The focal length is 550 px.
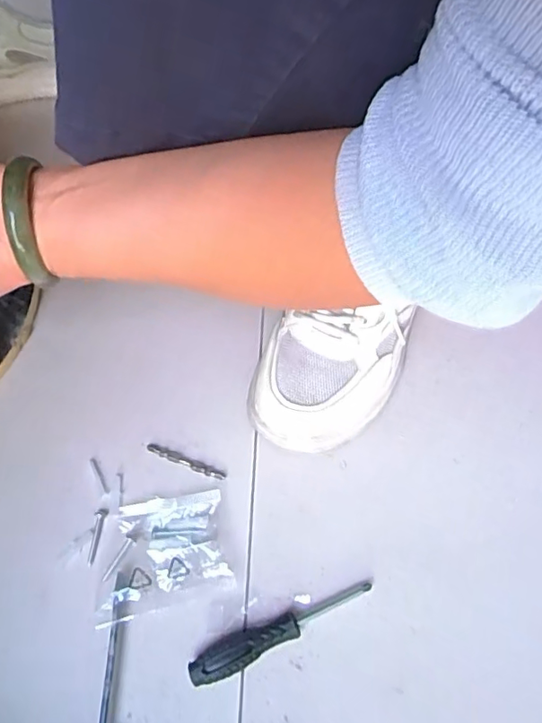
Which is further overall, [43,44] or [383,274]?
[43,44]

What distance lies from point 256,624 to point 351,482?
0.118m

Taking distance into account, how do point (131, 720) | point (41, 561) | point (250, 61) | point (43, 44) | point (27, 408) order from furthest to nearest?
point (43, 44) → point (27, 408) → point (41, 561) → point (131, 720) → point (250, 61)

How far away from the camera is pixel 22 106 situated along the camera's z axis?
1.899ft

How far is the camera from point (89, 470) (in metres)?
0.408

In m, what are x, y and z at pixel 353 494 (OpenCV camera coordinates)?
(0.061, 0.098, 0.407)

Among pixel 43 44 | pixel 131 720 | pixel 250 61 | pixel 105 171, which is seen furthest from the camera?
pixel 43 44

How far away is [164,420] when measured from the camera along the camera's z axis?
1.400ft

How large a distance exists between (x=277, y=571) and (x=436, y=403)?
0.589ft

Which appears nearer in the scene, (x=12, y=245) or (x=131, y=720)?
(x=12, y=245)

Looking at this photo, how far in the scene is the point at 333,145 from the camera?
0.708 ft

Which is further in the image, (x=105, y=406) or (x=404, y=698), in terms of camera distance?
(x=105, y=406)

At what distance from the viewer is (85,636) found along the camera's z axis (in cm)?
35.9

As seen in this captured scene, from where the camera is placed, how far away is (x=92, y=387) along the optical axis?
440 millimetres

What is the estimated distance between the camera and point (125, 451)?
41.5cm

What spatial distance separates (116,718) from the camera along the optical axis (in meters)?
0.341

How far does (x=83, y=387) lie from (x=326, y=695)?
281 millimetres

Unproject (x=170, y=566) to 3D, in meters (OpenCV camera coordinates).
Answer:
(-0.067, 0.136, 0.365)

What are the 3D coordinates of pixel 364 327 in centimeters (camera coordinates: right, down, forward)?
(6.7, -2.4, 39.2)

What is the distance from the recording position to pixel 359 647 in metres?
0.366

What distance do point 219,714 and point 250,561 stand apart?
0.093m

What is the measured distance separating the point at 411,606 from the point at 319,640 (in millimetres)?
68

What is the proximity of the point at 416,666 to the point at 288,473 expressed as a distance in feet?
0.500
